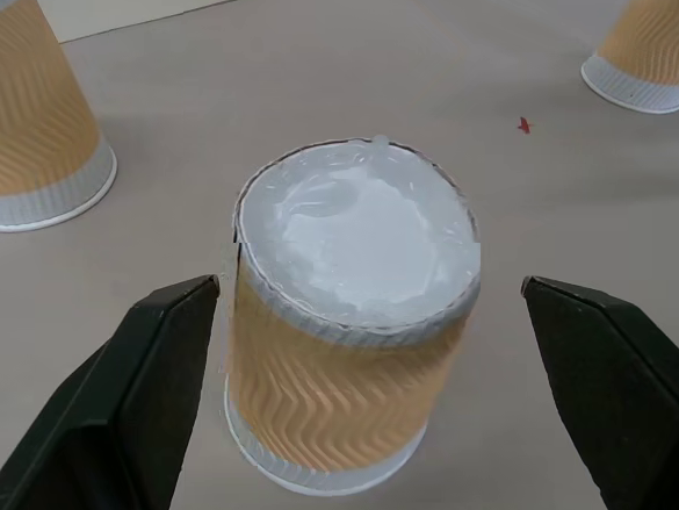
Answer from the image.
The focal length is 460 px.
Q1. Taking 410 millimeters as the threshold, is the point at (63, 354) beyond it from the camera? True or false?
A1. False

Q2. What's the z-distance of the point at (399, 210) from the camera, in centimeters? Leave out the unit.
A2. 10.8

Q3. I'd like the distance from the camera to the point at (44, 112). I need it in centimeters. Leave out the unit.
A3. 17.5

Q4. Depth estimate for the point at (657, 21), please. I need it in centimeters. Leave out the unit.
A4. 28.0

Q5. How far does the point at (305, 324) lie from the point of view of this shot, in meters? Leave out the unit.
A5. 0.091

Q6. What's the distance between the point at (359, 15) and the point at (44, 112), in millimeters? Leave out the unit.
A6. 256

